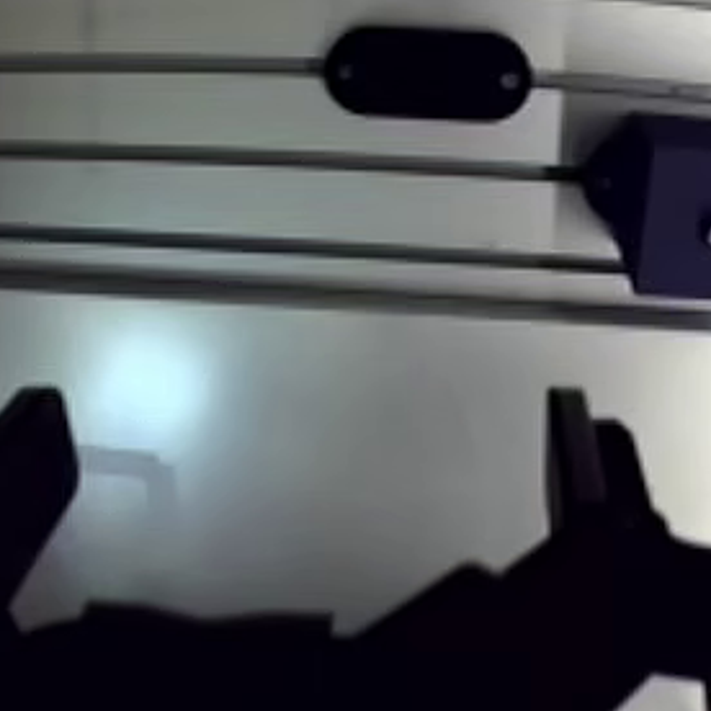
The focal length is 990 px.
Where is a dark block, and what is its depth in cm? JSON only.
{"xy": [691, 181], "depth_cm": 44.7}
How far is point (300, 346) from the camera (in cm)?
54.7
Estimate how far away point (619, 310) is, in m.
0.55
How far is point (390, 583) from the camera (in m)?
0.62
